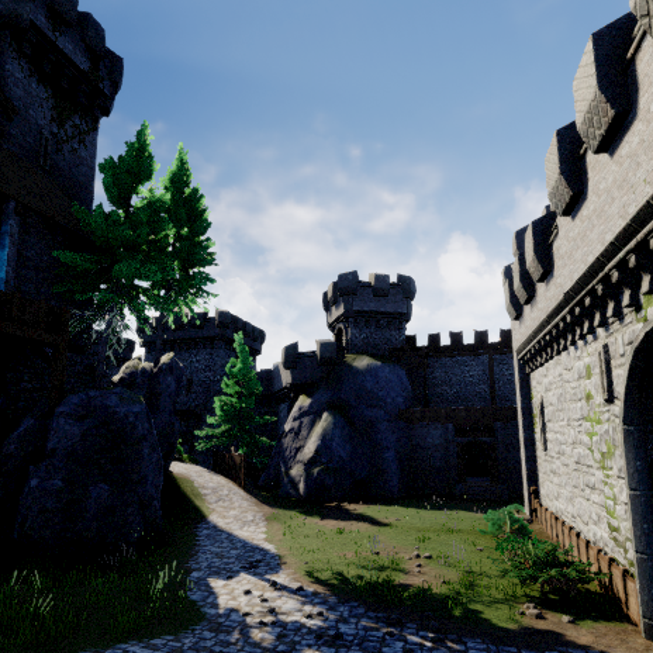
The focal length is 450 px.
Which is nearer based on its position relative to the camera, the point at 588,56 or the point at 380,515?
the point at 588,56

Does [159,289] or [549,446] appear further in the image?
[159,289]

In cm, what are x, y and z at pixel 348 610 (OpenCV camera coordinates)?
(54, 728, 1092)

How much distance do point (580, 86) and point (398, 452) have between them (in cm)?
2457

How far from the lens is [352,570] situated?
14.1 metres

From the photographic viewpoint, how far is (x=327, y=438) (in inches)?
1184

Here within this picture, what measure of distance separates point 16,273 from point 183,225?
9296mm

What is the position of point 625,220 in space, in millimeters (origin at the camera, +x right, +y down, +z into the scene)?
(5896, -2039, 9315)

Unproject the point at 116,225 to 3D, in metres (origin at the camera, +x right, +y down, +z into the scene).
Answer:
(-8.95, -4.16, 19.27)

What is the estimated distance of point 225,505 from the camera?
76.3 ft

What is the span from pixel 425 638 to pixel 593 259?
9543mm

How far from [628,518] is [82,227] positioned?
2244 cm

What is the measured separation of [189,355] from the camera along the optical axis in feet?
163

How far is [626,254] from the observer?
951 centimetres

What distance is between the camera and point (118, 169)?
66.3 ft

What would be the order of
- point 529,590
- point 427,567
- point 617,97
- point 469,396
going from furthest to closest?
point 469,396 → point 427,567 → point 529,590 → point 617,97

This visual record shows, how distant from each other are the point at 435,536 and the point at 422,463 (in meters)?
12.2

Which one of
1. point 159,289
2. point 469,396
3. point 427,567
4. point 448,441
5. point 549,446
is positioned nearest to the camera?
point 427,567

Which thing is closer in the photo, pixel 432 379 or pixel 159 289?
pixel 159 289

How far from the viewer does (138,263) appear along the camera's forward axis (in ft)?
60.4

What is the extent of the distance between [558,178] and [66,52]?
88.7 ft

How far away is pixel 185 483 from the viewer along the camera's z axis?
997 inches

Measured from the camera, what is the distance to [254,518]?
21.6 metres
